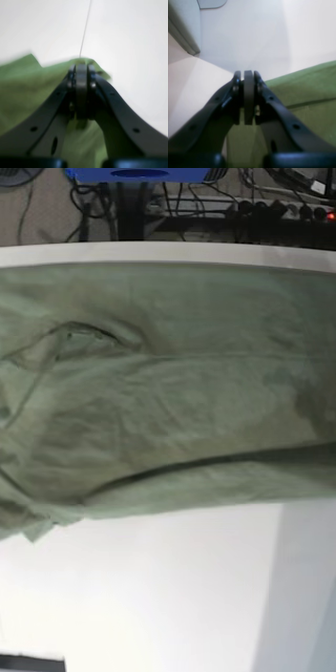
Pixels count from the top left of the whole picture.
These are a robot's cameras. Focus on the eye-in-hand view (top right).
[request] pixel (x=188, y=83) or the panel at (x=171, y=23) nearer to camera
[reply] the panel at (x=171, y=23)
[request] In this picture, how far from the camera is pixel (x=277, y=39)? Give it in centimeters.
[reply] 25.2 cm
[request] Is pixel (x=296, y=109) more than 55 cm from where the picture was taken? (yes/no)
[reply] no
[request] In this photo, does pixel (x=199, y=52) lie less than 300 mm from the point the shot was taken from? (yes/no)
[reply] yes
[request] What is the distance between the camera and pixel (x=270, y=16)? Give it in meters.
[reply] 0.263 m
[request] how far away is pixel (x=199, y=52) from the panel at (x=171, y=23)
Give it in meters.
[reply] 0.092 m
